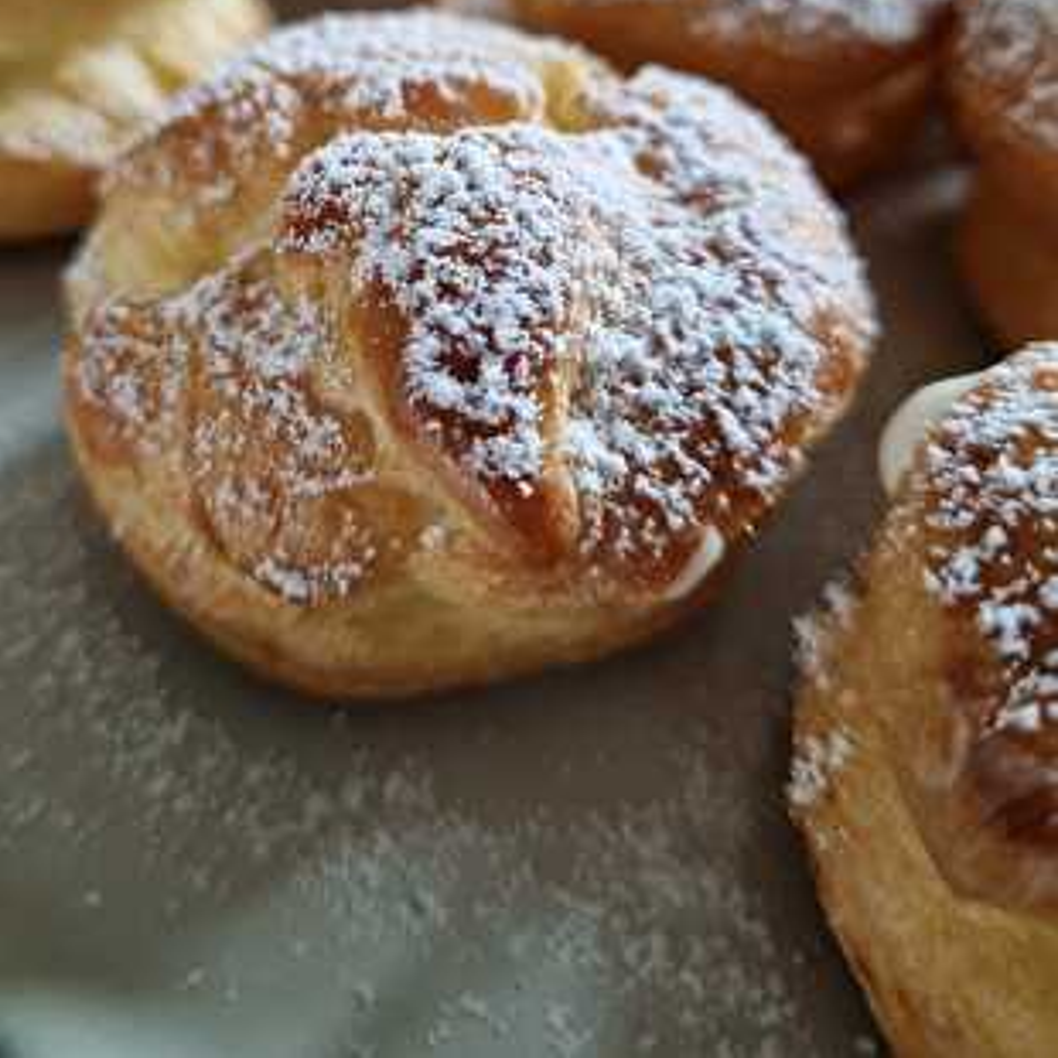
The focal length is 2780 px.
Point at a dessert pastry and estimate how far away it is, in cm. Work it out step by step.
Pixel: (448, 349)
Edge pixels: (73, 404), (865, 288)
Size in pixels = √((865 − 73)² + (404 − 288)²) = 800 px
Physical size ≈ 6.2 cm
Depth = focal length × physical size / size in pixels = 2780 × 6.2 / 800 = 21.5 cm
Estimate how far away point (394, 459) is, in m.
0.21
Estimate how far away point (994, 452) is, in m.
0.20
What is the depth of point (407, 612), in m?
0.21
